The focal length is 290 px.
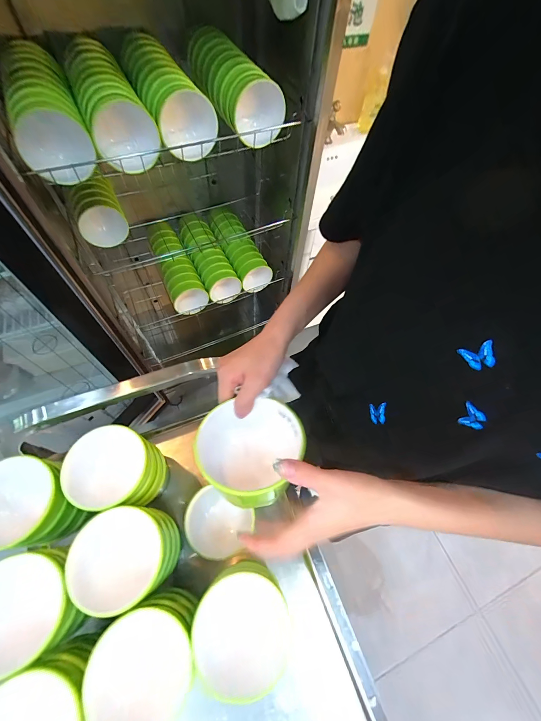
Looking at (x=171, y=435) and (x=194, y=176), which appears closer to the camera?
(x=171, y=435)

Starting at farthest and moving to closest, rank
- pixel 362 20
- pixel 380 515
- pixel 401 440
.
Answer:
pixel 362 20
pixel 401 440
pixel 380 515

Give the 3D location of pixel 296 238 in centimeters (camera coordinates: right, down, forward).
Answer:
(7.9, -36.7, 88.1)

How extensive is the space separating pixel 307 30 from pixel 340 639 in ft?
3.408

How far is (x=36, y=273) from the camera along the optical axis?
0.813 m

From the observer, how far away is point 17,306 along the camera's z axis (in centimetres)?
74.8

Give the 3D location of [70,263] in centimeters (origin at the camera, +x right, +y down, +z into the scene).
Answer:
(-40.1, -19.4, 58.8)

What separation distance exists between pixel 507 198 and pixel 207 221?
87.8 centimetres

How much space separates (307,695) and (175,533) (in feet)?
1.001

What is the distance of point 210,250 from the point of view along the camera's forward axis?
0.941 m

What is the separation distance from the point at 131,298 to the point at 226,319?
0.516 metres

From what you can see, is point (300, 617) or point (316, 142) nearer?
point (300, 617)

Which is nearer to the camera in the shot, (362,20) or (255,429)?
(255,429)

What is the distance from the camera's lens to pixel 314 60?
56.8 cm

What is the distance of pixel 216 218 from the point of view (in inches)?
40.07

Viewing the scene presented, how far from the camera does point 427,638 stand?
1013mm

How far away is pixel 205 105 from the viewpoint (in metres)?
0.546

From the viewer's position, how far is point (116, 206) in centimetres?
73.4

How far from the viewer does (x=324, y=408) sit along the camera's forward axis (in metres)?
0.441

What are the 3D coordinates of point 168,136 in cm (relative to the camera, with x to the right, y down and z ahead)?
(-20.4, -44.9, 58.8)

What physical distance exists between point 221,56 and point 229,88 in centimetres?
9.6

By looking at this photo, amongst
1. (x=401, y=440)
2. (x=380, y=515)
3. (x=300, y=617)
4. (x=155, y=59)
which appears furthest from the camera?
(x=155, y=59)

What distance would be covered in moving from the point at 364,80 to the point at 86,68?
91.2cm
